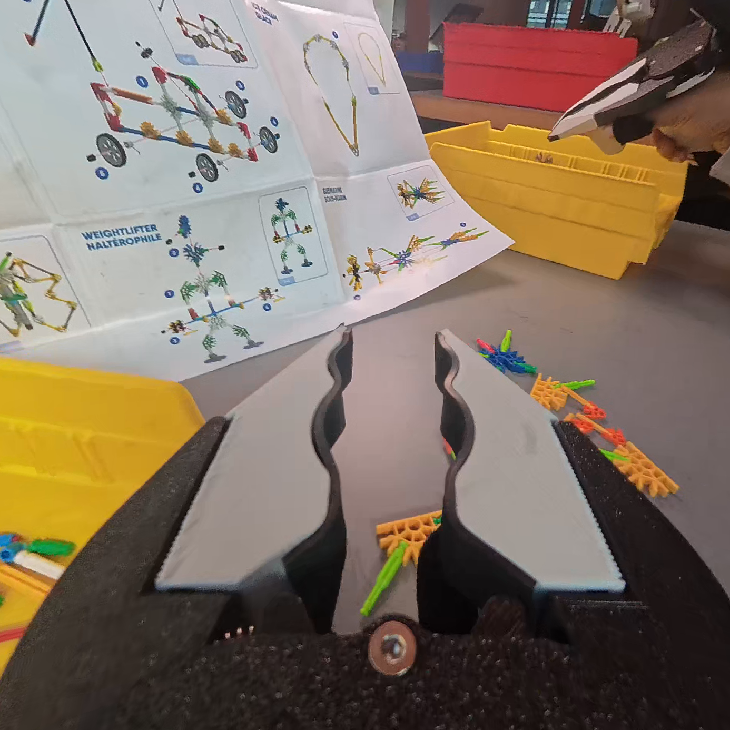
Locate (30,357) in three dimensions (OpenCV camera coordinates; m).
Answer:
(-0.224, -0.003, 0.310)

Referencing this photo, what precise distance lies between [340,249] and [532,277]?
8.34 inches

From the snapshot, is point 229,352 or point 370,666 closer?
point 370,666

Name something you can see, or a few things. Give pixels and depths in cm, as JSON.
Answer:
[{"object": "grey desk", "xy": [716, 421], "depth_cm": 27.3}, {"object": "orange fan connector", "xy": [406, 530], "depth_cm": 20.9}, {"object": "big instruction sheet", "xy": [114, 92], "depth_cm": 28.0}]

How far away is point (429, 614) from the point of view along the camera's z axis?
0.18m

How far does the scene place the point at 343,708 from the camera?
0.05 metres

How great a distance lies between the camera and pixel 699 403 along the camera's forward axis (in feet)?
0.95

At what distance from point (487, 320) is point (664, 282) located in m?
0.23

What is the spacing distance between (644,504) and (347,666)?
0.06 meters

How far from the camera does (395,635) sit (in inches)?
2.04

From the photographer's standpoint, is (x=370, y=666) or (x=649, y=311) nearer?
(x=370, y=666)

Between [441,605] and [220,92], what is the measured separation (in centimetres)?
35.9

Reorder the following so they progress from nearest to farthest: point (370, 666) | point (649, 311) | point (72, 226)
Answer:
1. point (370, 666)
2. point (72, 226)
3. point (649, 311)

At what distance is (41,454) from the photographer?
178 millimetres

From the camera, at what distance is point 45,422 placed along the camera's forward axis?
169mm

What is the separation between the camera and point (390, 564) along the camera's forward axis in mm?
194

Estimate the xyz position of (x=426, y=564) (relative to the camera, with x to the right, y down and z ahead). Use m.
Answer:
(0.031, 0.095, 0.196)

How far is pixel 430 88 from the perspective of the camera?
915 mm
